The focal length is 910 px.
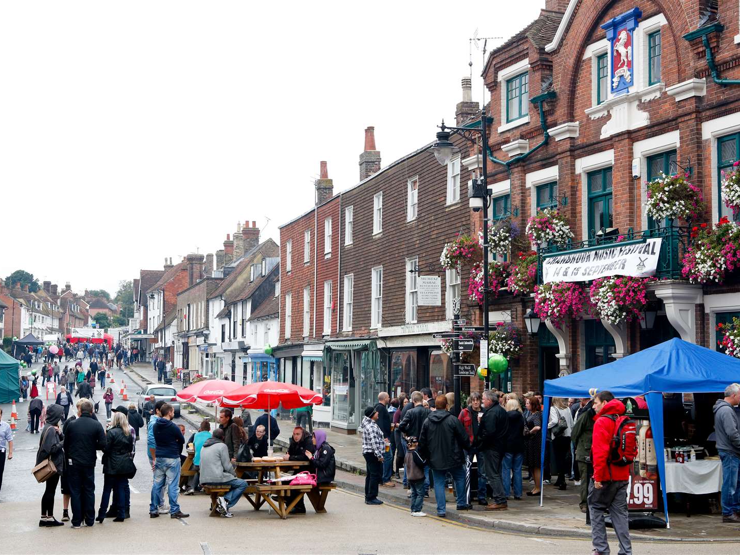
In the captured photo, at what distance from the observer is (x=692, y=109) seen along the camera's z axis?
17390mm

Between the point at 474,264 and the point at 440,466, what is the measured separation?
9653 mm

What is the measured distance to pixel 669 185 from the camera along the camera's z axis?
56.0 feet

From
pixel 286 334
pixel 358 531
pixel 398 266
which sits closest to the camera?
pixel 358 531

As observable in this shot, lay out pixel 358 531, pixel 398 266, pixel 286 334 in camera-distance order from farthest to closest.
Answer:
pixel 286 334 > pixel 398 266 > pixel 358 531

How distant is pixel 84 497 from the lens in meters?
13.5

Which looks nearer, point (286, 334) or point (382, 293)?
point (382, 293)

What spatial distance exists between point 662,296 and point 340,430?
58.9ft

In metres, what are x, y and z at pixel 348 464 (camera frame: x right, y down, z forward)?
(-0.53, 4.58, 22.24)

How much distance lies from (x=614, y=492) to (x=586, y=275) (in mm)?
9057

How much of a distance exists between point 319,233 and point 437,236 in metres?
11.5

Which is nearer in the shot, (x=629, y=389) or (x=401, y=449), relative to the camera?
(x=629, y=389)

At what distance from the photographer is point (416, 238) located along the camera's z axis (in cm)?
2889

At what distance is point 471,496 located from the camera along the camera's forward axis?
618 inches

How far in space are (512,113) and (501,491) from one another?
459 inches

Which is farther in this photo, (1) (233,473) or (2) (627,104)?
(2) (627,104)

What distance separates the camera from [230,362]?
5927 cm

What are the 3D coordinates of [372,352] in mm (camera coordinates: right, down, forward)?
(77, 2530, 30617)

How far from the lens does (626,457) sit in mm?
10042

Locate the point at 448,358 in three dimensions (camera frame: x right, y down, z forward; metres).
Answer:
(2.17, 2.23, 25.14)

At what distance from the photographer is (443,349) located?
24.3 meters

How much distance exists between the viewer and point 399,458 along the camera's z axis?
63.1ft

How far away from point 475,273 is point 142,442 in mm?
13178
